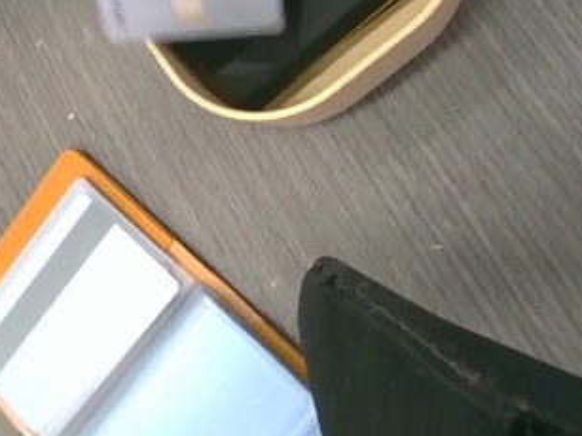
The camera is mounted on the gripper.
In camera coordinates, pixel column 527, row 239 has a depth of 28 cm.
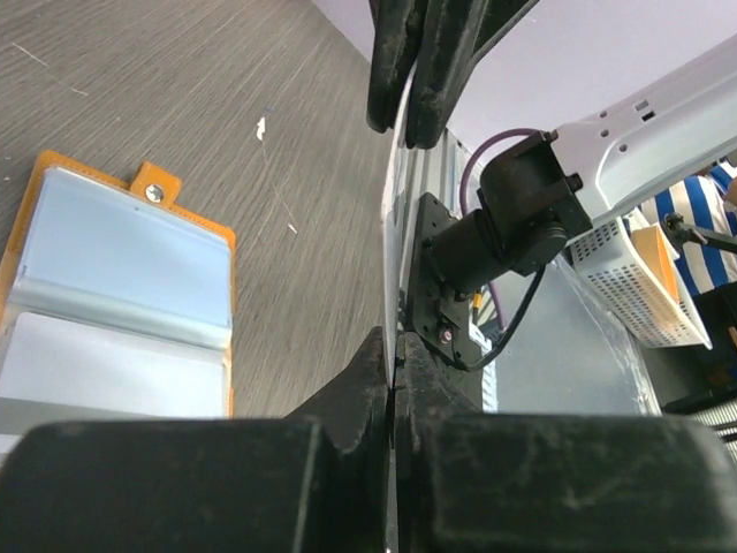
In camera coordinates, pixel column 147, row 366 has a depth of 22 cm.
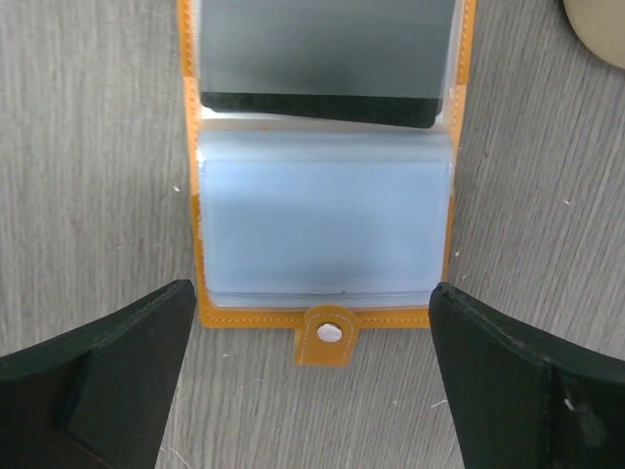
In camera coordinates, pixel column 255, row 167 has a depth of 15 cm.
